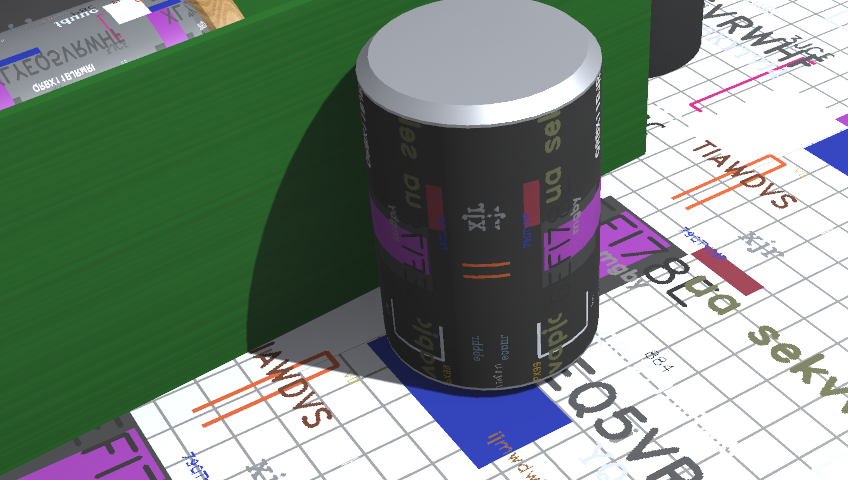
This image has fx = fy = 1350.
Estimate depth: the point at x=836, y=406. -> 42.7 cm
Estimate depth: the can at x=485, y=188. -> 38.9 cm
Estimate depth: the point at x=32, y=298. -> 40.4 cm
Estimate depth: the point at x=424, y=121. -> 38.0 cm
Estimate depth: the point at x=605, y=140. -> 52.7 cm
